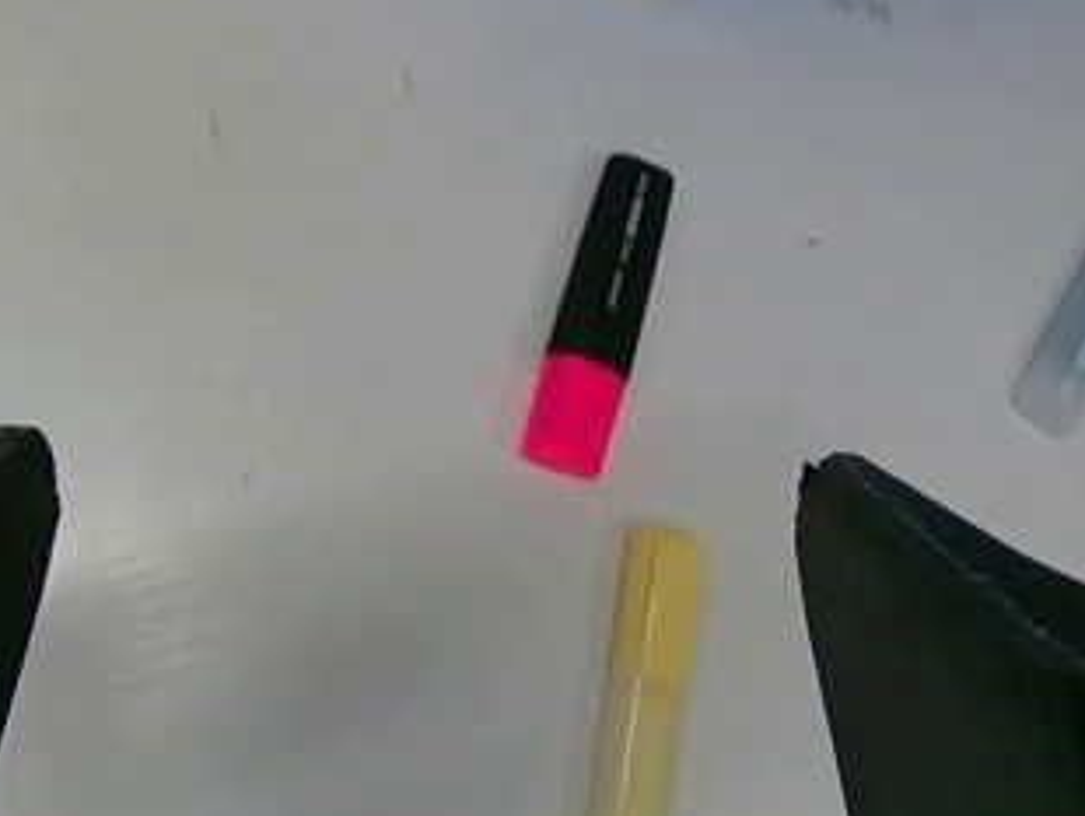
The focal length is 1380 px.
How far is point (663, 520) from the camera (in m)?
0.431
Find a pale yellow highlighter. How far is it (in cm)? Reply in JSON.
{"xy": [656, 621], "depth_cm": 40.8}
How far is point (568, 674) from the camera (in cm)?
41.0
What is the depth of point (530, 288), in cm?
43.6
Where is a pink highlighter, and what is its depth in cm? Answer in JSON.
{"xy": [617, 260], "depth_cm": 43.1}
